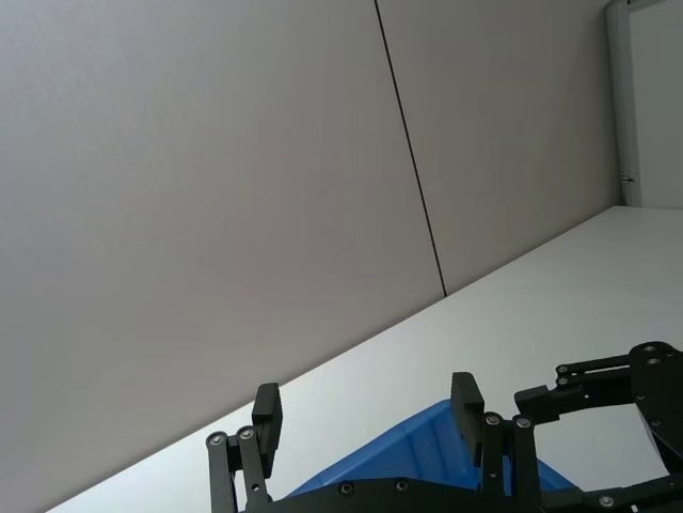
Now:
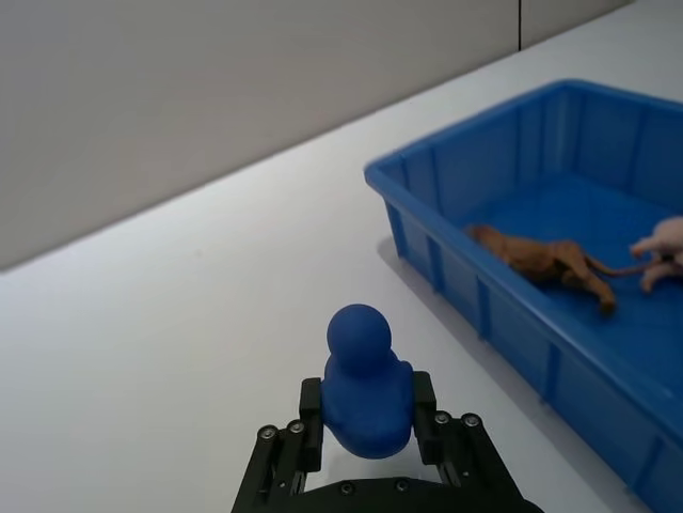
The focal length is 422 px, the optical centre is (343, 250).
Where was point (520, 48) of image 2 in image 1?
[445, 295]
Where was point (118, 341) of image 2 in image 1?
out of view
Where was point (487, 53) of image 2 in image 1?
[415, 303]
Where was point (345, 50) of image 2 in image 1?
[279, 322]
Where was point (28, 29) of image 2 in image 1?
out of view
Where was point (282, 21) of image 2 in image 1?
[218, 309]
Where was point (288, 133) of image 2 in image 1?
[227, 400]
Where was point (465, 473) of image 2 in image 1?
on the gripper
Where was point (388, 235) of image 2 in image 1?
out of view
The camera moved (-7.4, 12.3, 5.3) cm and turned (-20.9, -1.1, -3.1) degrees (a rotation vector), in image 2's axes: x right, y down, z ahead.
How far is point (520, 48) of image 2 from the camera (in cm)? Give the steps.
Same point in image 1: (445, 295)
Lens distortion: small
With the camera's turn undone = (445, 295) rotated by (20.9, 1.1, 3.1) degrees = (458, 144)
Disparity in y = 144 − 48 = 96 px
Pixels from centre = 144 − 250 = -106 px
Depth = (focal length × move down − pixels from centre × move ahead) ÷ disparity = (422 × 12.3 − (-106) × 5.3) ÷ 96 = (5190.6 − (-561.8)) ÷ 96 = 5752.4 ÷ 96 = 59.9 cm
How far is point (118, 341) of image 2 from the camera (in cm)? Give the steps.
Same point in image 1: out of view, so can't triangulate
Depth by eye ≈ 29.9 cm
